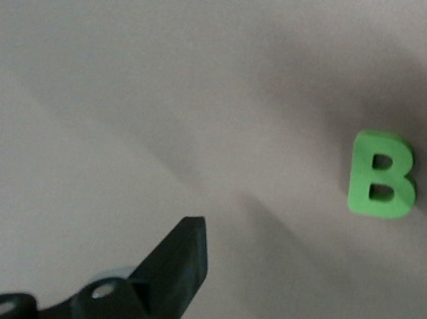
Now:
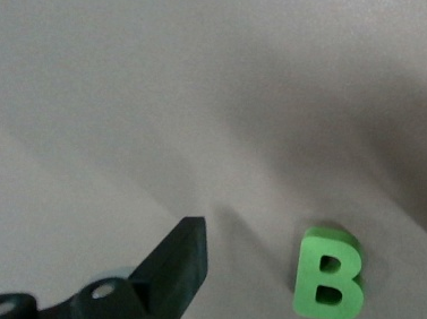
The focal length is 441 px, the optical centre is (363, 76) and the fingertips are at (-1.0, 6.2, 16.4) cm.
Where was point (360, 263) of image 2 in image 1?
[411, 161]
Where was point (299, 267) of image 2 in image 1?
[353, 166]
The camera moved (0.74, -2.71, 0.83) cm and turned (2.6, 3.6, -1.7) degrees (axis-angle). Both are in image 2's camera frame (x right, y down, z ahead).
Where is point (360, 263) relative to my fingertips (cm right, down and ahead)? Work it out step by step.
Match in image 1: (411, 161)
Lens distortion: small
With the camera's turn undone = (411, 161) rotated by (-2.6, -3.6, 1.7) degrees = (381, 182)
Disparity in y = 182 - 263 = -81 px
Pixels from centre = 182 - 76 = 106 px
Depth = (focal length * move down - pixels from centre * move ahead) / disparity = (441 * (-2.71) - 106 * 0.83) / (-81) = (-1195.11 - 87.98) / (-81) = -1283.09 / (-81) = 15.8 cm
Right of the camera = (x - centre x) * depth / focal length = (360 - 363) * 15.8 / 441 = -0.1 cm
Down from the camera = (y - centre y) * depth / focal length = (263 - 76) * 15.8 / 441 = 6.7 cm
From the fingertips = (right, down, depth) - fingertips = (-0.1, 6.7, 15.8) - (-1.0, 6.2, 16.4) = (0.9, 0.5, -0.6) cm
Between the fingers? yes
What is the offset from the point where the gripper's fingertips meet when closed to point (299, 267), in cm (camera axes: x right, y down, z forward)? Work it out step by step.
Match in image 1: (353, 166)
Lens distortion: small
With the camera's turn undone = (353, 166) rotated by (-2.6, -3.6, 1.7) degrees = (322, 187)
Disparity in y = 187 - 267 = -80 px
Pixels from centre = 187 - 76 = 111 px
Depth = (focal length * move down - pixels from centre * move ahead) / disparity = (441 * (-2.71) - 111 * 0.83) / (-80) = (-1195.11 - 92.13) / (-80) = -1287.24 / (-80) = 16.1 cm
Right of the camera = (x - centre x) * depth / focal length = (299 - 363) * 16.1 / 441 = -2.3 cm
Down from the camera = (y - centre y) * depth / focal length = (267 - 76) * 16.1 / 441 = 7.0 cm
From the fingertips = (right, down, depth) - fingertips = (-2.3, 7.0, 16.1) - (-1.0, 6.2, 16.4) = (-1.3, 0.8, -0.3) cm
Between the fingers? yes
